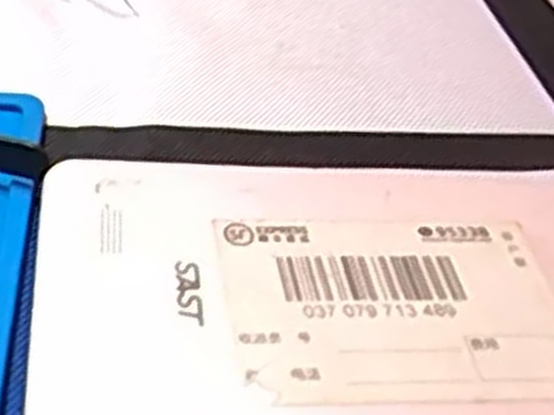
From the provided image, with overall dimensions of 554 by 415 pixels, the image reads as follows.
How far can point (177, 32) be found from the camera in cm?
26.6

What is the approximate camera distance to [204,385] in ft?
0.553

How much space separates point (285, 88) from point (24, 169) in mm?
79

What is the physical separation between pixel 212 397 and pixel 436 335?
1.75 inches

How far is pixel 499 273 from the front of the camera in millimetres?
201

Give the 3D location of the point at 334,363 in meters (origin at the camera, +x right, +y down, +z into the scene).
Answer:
(0.010, 0.027, 0.176)

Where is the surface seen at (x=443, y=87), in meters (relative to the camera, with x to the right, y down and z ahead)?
(0.044, -0.033, 0.266)

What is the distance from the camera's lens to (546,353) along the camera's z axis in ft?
0.612

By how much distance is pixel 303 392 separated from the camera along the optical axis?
17.1 centimetres

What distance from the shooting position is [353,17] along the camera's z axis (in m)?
0.289

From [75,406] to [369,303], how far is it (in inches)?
2.33

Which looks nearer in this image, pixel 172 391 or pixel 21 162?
pixel 172 391

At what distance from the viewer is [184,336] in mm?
176

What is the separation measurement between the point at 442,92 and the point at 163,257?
10.8 centimetres

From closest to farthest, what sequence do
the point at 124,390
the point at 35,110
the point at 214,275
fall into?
the point at 124,390 → the point at 214,275 → the point at 35,110

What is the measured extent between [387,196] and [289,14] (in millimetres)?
90

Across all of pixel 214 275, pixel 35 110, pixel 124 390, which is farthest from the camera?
pixel 35 110

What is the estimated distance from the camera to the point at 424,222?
0.207 meters

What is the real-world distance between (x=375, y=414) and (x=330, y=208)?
0.049 metres

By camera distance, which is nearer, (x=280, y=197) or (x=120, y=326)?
(x=120, y=326)

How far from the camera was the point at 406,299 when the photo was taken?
0.189 meters

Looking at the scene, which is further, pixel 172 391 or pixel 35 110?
pixel 35 110

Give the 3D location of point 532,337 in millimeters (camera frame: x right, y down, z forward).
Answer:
(46, 23, 188)
